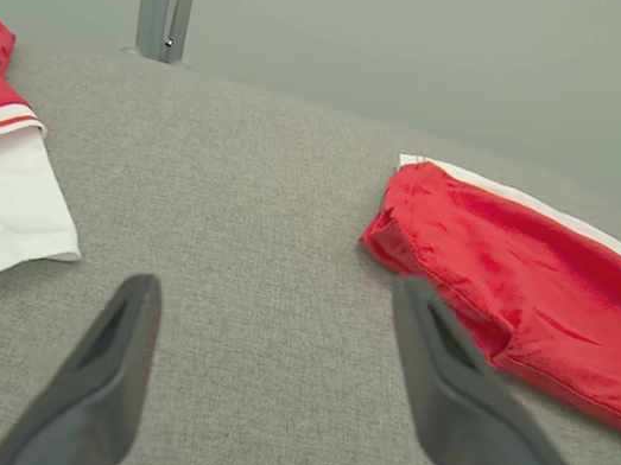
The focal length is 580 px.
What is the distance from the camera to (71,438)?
67 millimetres

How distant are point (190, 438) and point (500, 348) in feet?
0.492

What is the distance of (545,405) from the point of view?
27.7 cm

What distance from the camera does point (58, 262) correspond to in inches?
9.89

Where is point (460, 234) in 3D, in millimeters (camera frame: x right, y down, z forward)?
(85, 2, 341)

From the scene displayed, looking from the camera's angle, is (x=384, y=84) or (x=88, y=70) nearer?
(x=88, y=70)

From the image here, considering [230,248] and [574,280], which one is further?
[574,280]

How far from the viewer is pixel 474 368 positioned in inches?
3.36

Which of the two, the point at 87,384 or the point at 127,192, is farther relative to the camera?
the point at 127,192

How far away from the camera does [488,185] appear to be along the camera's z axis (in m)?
0.433

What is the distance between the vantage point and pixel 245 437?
222 millimetres

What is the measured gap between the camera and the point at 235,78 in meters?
0.791

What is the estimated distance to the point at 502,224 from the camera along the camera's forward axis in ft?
1.187

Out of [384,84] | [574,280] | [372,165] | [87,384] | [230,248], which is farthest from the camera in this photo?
[384,84]

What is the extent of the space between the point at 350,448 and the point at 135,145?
0.214 meters

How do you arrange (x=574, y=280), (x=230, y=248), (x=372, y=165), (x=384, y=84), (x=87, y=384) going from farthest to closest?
(x=384, y=84), (x=372, y=165), (x=574, y=280), (x=230, y=248), (x=87, y=384)

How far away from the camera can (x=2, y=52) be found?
0.364m

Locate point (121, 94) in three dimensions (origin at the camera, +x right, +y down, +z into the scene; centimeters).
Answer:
(-13.1, -9.6, 39.6)

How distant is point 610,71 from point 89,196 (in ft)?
2.389

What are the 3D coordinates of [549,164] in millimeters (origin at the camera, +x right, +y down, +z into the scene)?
(337, -96, 863)

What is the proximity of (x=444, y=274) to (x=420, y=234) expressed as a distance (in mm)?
29

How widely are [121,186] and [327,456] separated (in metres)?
0.175

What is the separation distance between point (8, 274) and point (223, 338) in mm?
97
